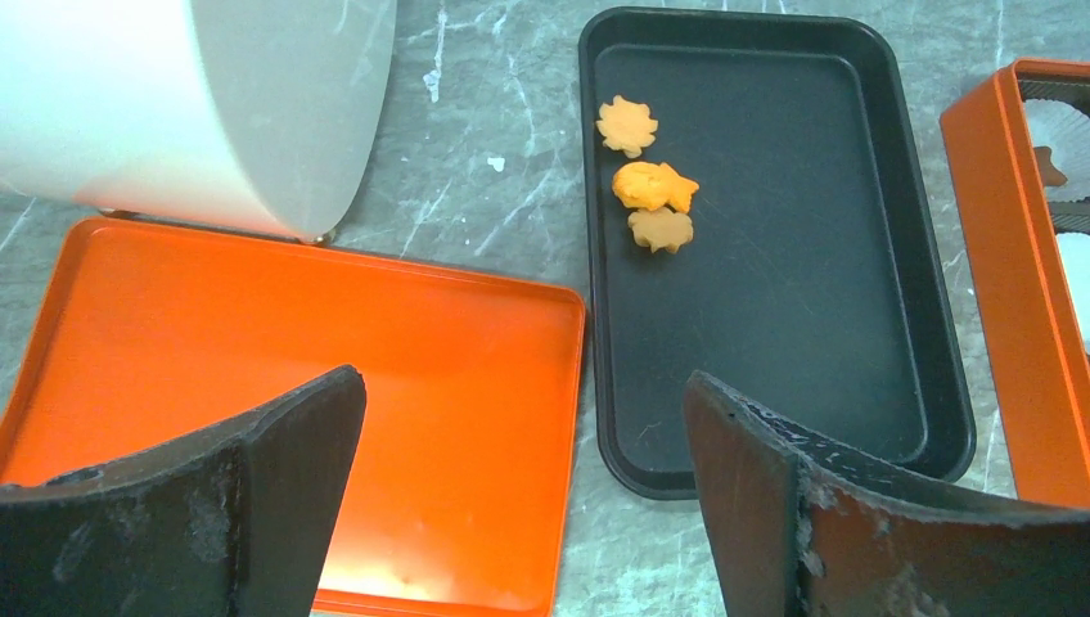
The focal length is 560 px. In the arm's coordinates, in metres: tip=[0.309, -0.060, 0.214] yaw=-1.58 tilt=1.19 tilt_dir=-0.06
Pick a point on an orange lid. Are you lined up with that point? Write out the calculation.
Orange lid: pixel (259, 334)
Going straight down, the gripper lands at: (496, 437)
Offset right in the picture ~ -0.149 m
Offset up in the picture ~ 0.061 m
Picture right, in the arm's axes = (cos(yaw), sin(yaw)) = (cos(-1.58), sin(-1.58)) = (-0.009, -1.000)
Picture up, in the arm's axes = (-sin(yaw), cos(yaw)) = (1.000, -0.009)
Move = offset right * picture right + offset up * picture up = -0.149 * (-0.009, -1.000) + 0.061 * (1.000, -0.009) = (0.062, 0.148) m
New position = tip + move = (0.309, -0.060) + (0.062, 0.148) = (0.371, 0.088) m
Length of the move = sqrt(0.062**2 + 0.148**2) = 0.160 m
Lined up (within 0.02 m)? 0.160 >= 0.02, so no
